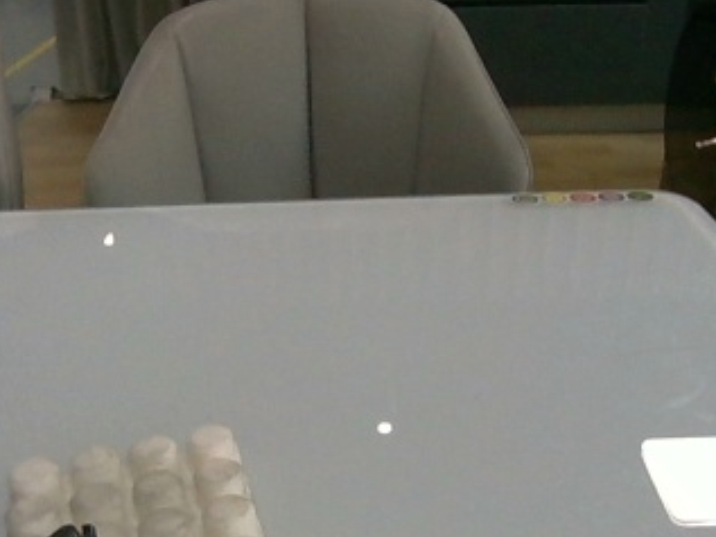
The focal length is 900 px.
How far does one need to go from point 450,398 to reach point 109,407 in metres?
0.225

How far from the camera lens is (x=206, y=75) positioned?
101.6cm

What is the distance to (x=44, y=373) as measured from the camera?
2.054ft

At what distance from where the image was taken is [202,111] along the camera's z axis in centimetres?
101.7

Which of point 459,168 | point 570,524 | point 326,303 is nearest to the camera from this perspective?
point 570,524

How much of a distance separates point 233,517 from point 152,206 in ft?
1.849

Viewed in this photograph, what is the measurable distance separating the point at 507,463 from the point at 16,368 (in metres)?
0.350

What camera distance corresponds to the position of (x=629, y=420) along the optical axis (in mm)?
568

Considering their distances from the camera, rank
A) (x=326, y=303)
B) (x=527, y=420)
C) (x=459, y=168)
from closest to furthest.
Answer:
(x=527, y=420) → (x=326, y=303) → (x=459, y=168)

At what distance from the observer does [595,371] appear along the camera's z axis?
2.040ft

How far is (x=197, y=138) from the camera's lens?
102.1 centimetres

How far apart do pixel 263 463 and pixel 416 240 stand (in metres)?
0.341

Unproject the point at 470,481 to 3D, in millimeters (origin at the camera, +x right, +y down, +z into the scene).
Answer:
(65, 124, 516)

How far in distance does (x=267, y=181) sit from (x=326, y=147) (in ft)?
0.253

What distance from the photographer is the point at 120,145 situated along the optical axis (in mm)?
954

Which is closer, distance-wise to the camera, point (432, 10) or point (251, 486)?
point (251, 486)

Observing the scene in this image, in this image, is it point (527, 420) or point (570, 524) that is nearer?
point (570, 524)

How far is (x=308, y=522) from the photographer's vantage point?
0.484m

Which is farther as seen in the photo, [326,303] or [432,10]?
[432,10]

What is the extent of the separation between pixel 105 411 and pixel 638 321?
1.298ft

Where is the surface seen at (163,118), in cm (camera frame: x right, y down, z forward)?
(-21.1, -16.2, 98.7)

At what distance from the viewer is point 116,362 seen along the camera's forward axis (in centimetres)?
64.2

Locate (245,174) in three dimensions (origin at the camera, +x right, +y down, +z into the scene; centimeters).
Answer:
(-12.9, -10.5, 103.3)
